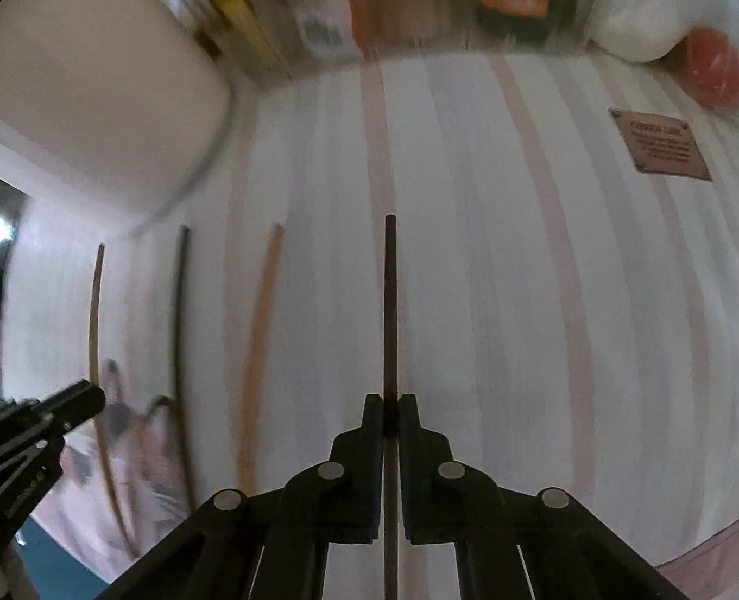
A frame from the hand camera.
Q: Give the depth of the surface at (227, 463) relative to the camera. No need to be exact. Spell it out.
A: Eighteen centimetres
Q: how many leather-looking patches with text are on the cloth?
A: just one
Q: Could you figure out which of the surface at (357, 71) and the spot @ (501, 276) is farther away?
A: The surface at (357, 71)
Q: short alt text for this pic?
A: Robot gripper holding a thin stick over striped cloth
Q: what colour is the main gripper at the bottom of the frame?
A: The gripper is black.
